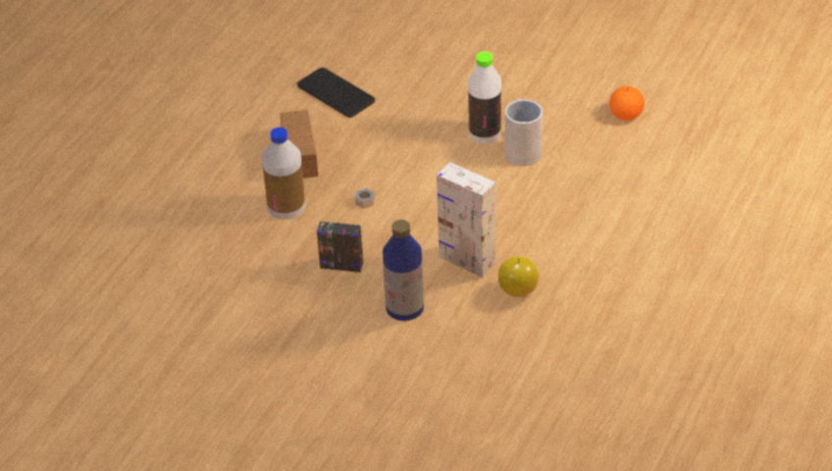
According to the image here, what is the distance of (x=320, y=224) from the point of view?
312.9 cm

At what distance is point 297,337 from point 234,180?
42.2 centimetres

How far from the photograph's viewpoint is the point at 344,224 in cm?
312.7

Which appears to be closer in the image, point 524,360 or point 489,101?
point 524,360

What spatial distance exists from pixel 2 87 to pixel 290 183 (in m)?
0.71

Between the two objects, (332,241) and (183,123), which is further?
(183,123)

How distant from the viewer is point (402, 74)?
3.57 m

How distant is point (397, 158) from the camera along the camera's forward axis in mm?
3384

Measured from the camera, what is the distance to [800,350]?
118.21 inches

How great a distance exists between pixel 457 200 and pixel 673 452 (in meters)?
0.56

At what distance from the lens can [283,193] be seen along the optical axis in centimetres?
322.9

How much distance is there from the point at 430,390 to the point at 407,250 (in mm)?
229

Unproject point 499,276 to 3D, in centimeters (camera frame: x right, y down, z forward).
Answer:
(14.1, 6.9, 308.7)

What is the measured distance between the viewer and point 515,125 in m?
3.29

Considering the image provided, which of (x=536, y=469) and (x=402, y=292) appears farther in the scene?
(x=402, y=292)

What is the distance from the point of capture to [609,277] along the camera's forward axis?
314.0 centimetres

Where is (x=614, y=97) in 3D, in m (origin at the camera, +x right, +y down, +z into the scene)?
(0.370, -0.257, 3.415)
